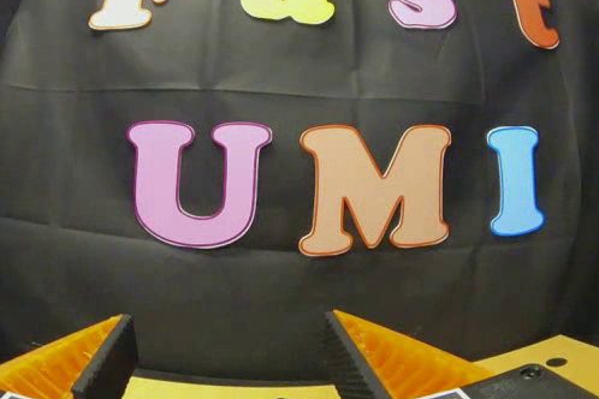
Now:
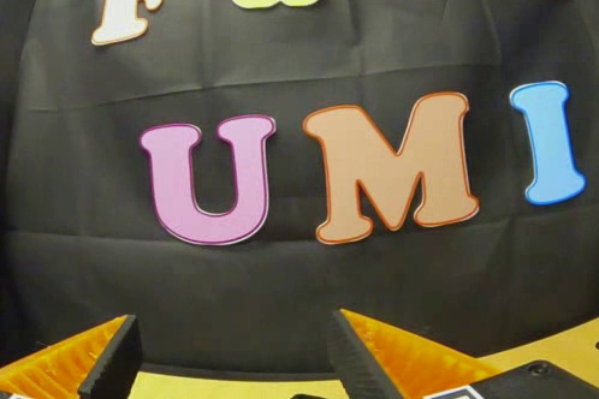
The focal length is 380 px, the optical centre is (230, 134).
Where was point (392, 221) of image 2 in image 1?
[370, 239]
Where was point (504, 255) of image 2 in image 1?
[467, 278]
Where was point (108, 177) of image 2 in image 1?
[88, 166]
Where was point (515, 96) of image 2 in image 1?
[492, 136]
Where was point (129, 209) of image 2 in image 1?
[106, 203]
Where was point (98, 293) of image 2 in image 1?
[63, 288]
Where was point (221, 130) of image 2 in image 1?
[216, 133]
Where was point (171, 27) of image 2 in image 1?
[176, 23]
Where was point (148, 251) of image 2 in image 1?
[122, 248]
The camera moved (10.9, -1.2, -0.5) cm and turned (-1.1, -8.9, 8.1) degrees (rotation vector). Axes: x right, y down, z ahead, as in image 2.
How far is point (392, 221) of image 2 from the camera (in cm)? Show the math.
Match in image 1: (370, 239)
Lens distortion: too large to triangulate
Estimated depth ≈ 65.4 cm
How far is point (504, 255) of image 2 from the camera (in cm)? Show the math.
Match in image 1: (467, 278)
Lens distortion: too large to triangulate
Estimated depth ≈ 57.3 cm
